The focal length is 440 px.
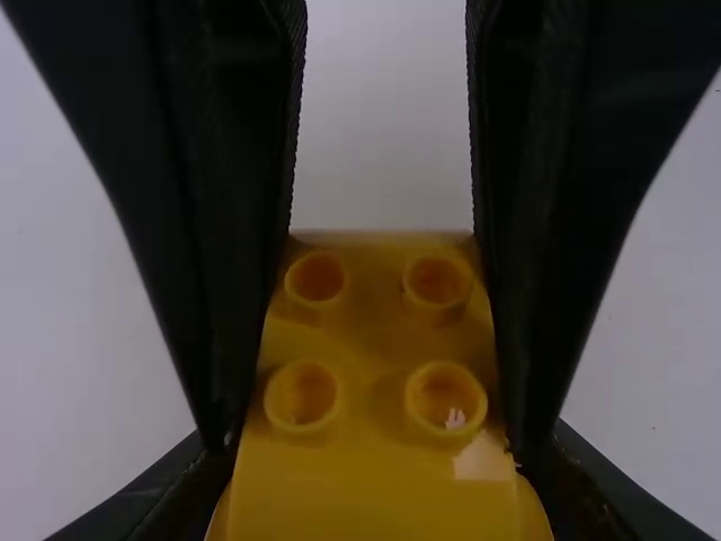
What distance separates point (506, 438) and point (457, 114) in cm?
15.6

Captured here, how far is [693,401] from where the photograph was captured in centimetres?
11.1

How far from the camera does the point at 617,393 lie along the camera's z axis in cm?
11.2

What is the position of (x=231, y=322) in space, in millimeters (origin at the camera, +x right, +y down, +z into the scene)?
(-18, 6, 56)

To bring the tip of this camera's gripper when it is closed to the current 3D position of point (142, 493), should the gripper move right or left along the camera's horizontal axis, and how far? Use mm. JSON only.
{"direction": "left", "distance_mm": 32}

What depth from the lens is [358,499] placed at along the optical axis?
5.6 centimetres

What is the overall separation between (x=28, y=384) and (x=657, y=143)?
150 mm

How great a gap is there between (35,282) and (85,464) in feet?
0.223

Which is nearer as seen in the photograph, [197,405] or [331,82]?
[197,405]

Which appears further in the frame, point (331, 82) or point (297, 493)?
point (331, 82)

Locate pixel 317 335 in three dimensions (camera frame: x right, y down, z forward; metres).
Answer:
(-0.008, 0.009, 0.067)

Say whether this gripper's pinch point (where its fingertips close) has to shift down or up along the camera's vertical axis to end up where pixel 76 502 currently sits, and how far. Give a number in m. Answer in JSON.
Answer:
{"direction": "down", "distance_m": 0.019}

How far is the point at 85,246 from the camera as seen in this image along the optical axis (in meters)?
0.150

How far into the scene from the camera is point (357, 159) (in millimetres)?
172

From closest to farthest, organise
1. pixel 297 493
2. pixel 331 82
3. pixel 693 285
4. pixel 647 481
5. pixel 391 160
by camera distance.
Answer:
pixel 297 493, pixel 647 481, pixel 693 285, pixel 391 160, pixel 331 82

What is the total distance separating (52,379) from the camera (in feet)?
0.395

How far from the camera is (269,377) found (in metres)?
0.064

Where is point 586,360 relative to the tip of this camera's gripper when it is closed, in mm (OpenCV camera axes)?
(58, -11, 24)

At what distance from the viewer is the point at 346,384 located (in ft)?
0.206

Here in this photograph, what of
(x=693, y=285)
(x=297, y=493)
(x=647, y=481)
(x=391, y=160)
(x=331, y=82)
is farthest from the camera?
(x=331, y=82)

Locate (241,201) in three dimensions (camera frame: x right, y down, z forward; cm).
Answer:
(-1.7, -1.0, 5.9)

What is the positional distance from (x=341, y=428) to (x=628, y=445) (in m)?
0.082

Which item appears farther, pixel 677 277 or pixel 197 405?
pixel 677 277

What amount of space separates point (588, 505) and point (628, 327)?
3.00 inches

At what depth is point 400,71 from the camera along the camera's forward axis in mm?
210

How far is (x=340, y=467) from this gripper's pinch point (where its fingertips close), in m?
0.038

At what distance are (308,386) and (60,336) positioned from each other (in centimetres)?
10.7
